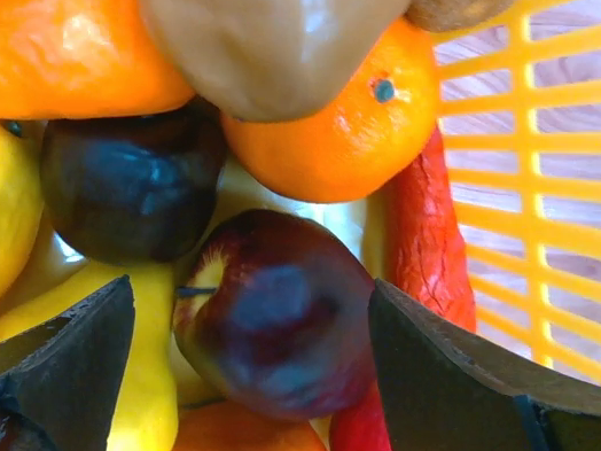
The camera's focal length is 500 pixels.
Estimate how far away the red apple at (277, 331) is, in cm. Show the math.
Actual span ≈ 6.5 cm
Opposite edges: (240, 402), (331, 232)
Span in the image = √((331 - 240)² + (402 - 232)²) = 193 px
Depth = focal length × actual span / span in the image = 500 × 6.5 / 193 = 16.8 cm
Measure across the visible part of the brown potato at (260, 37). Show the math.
Actual span ≈ 4.8 cm
Opposite edges: (153, 37), (379, 37)
Span in the image = 379 - 153 = 226 px
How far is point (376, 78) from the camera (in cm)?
14.3
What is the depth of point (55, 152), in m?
0.150
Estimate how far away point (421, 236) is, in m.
0.204
